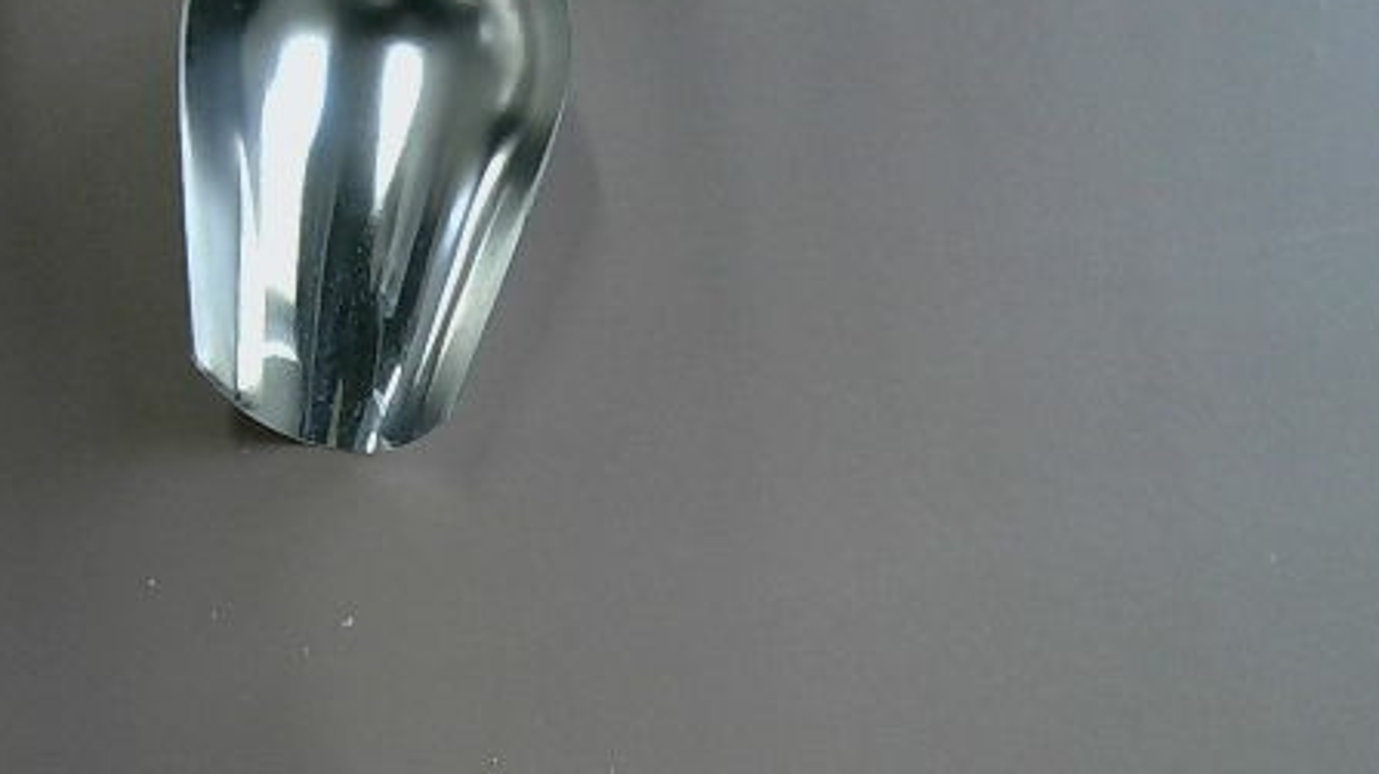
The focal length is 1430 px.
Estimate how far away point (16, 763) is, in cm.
38.2
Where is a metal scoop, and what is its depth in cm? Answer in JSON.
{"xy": [377, 44], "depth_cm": 36.7}
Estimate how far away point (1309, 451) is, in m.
0.39
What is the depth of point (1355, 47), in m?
0.39
